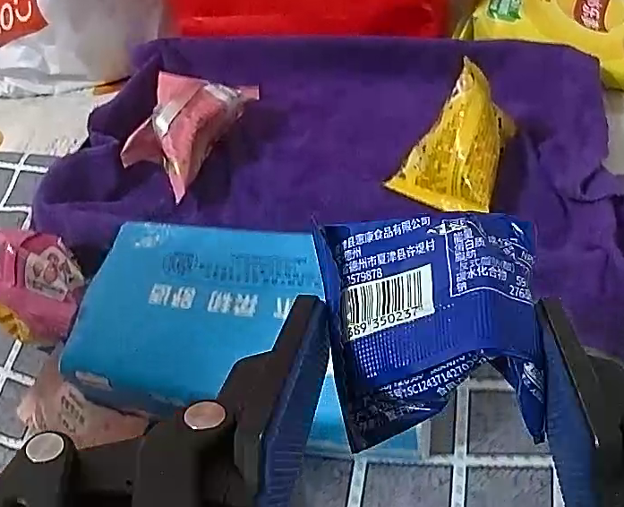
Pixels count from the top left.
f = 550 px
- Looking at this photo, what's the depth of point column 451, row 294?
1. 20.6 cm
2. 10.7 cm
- 2
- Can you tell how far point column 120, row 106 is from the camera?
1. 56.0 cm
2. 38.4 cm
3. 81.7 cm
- 2
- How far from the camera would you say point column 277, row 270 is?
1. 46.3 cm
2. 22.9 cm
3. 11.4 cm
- 2
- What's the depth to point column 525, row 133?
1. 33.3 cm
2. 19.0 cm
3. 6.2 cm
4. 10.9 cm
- 1
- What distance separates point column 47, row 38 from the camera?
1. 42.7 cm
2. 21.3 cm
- 1
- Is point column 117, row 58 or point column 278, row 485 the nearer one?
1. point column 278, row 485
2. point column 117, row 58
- 1
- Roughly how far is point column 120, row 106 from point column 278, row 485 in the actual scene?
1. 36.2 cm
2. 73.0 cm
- 1
